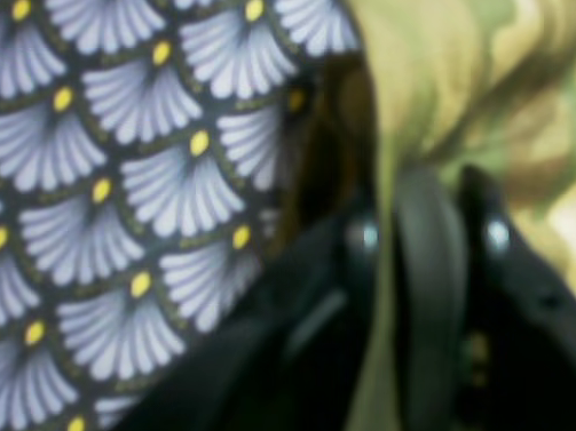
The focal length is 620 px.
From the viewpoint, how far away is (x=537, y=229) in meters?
0.14

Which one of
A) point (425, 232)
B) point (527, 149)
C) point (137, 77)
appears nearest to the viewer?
point (425, 232)

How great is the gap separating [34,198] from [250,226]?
0.06 metres

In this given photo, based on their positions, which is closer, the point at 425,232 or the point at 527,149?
the point at 425,232

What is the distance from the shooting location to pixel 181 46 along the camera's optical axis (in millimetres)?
176

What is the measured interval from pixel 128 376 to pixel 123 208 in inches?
1.69

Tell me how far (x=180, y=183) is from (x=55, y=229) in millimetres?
33

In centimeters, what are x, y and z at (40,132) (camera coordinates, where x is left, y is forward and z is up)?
(6.2, 17.8, 2.1)

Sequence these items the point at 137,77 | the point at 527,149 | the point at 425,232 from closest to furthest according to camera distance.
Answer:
the point at 425,232 → the point at 527,149 → the point at 137,77

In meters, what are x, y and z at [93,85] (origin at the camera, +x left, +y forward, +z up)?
(0.050, 0.179, 0.034)

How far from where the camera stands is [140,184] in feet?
0.56

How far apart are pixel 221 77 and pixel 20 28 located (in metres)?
0.05

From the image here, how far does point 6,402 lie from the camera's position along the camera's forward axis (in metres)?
0.17

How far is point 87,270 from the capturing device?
17.1cm

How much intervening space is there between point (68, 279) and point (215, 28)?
2.99 inches

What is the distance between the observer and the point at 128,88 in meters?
0.18

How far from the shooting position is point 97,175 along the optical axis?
175 mm

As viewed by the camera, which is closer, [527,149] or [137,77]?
[527,149]

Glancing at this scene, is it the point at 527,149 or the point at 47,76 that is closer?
the point at 527,149

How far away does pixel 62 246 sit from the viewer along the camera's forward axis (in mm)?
173

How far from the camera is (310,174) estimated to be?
0.17 meters

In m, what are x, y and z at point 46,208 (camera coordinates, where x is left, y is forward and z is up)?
(0.060, 0.175, 0.001)

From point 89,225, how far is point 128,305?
0.076 feet
